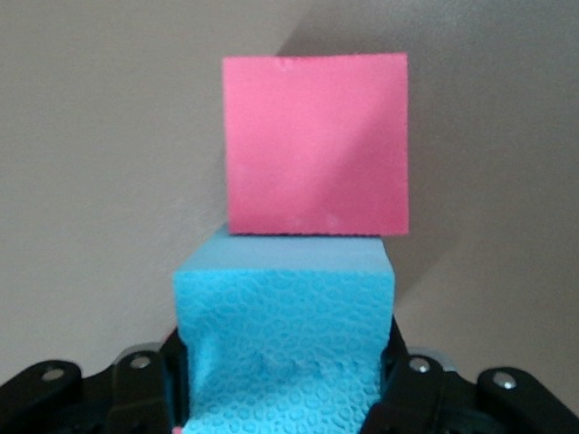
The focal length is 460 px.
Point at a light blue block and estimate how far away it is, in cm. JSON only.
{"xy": [284, 317], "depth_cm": 12.4}
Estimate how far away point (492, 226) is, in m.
0.21
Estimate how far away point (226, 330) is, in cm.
12.4
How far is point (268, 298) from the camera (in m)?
0.12
